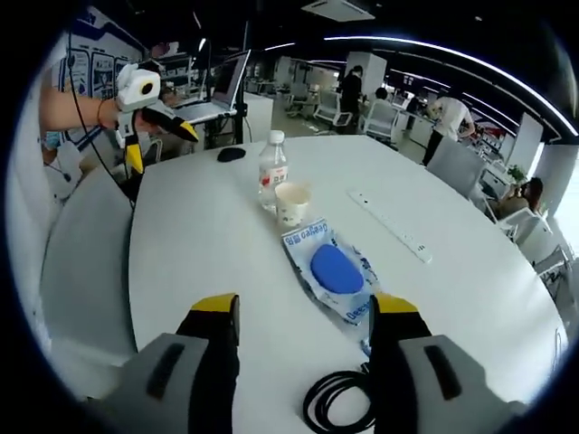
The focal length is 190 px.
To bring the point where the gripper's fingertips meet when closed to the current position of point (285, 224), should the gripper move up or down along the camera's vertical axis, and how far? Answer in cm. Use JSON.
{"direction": "up", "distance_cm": 2.6}

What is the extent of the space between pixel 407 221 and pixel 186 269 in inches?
21.13

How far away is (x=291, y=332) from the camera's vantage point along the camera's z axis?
0.780 feet

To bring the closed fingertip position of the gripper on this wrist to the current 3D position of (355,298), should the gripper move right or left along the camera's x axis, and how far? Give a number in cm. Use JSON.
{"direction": "right", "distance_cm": 7.8}

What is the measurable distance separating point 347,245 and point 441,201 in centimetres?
52.6

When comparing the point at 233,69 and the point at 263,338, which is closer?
the point at 263,338

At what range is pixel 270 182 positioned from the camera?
383 mm

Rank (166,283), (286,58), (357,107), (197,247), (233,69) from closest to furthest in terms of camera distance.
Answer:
(166,283)
(197,247)
(233,69)
(357,107)
(286,58)

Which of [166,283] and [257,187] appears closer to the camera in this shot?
[166,283]

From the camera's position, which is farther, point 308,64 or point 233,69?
point 308,64

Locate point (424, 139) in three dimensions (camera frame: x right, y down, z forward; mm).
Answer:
(3243, -1842, 3961)

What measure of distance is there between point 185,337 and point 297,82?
563.1 centimetres

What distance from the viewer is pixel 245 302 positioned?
0.872ft

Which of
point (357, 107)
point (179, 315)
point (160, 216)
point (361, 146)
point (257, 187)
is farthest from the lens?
point (357, 107)

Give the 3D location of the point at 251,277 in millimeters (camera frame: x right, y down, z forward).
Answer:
(-82, 114, 304)

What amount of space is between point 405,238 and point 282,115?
462.9cm

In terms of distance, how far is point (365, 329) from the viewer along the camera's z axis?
247 mm

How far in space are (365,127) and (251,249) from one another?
2.85 meters

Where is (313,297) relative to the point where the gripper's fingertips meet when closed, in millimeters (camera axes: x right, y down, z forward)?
(10, 86, 161)

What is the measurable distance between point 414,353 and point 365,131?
3.05 metres

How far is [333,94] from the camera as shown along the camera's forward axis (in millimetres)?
2684

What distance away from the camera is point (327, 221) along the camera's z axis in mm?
436

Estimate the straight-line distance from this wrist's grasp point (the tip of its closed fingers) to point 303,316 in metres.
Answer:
0.17

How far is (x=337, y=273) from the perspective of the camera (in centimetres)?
31.5

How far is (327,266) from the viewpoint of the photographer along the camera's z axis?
12.77 inches

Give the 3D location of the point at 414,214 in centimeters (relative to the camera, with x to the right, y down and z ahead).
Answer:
(34.3, 1.3, 50.0)

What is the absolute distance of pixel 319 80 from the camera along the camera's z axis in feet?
14.71
